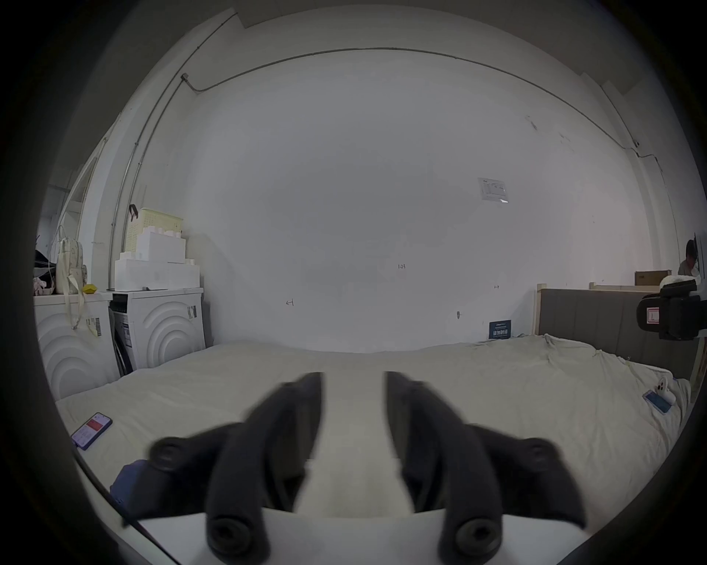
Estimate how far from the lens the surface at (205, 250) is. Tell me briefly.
I'd estimate 122.3 cm.
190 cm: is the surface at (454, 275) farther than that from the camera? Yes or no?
No.
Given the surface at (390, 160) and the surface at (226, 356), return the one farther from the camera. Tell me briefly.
The more distant is the surface at (390, 160).
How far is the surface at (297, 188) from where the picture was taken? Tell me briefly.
The depth is 116.1 cm.
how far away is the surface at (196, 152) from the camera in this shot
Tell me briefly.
Close to 123.9 cm.
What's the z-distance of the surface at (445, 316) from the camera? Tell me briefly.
Roughly 110.3 cm from the viewpoint.
